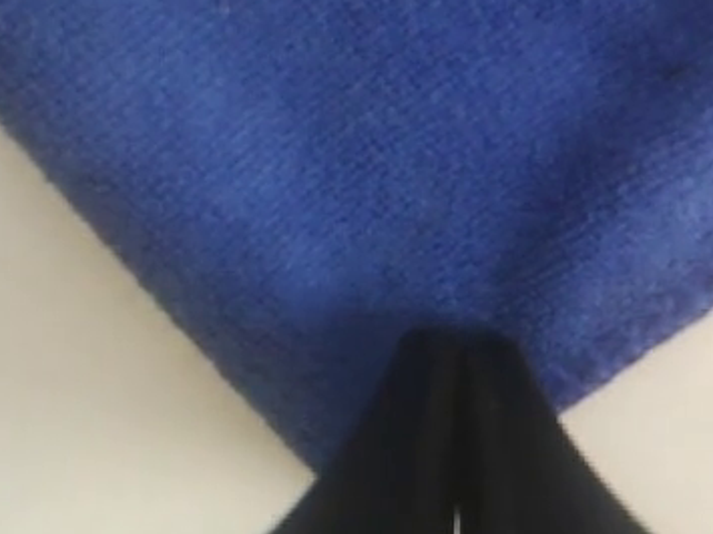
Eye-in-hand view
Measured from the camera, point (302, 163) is 4.3 in away.
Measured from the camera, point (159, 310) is 4.9 in away.
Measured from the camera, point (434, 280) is 4.5 in away.
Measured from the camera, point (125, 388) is 5.0 in away.
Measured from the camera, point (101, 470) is 5.2 in away.
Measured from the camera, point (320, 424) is 4.7 in away.
